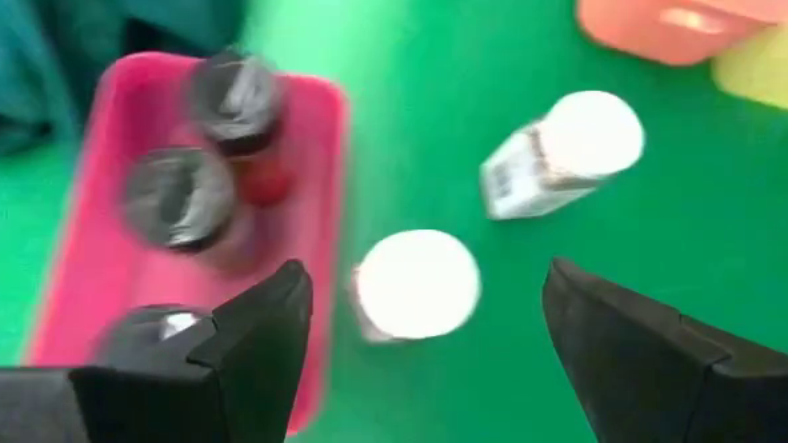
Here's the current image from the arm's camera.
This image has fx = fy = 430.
Question: Going to the white-capped jar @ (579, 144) and then back again, does the gripper move rightward first, in the camera's view?
Answer: yes

Question: The white-capped jar should sit in the middle of the final image. Trimming is not allowed, only adding canvas: which side, left or right?
Answer: right

